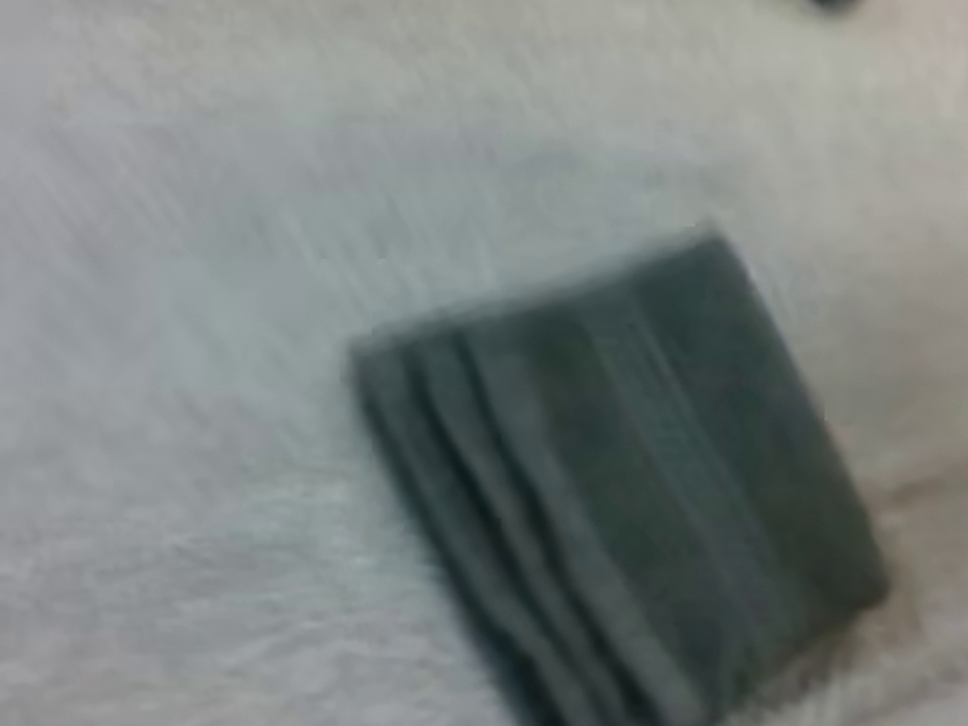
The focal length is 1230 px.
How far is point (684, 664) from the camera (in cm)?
35.2
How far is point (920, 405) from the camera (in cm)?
45.5
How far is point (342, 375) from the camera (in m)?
0.317
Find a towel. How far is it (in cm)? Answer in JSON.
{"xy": [611, 454], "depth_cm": 35.7}
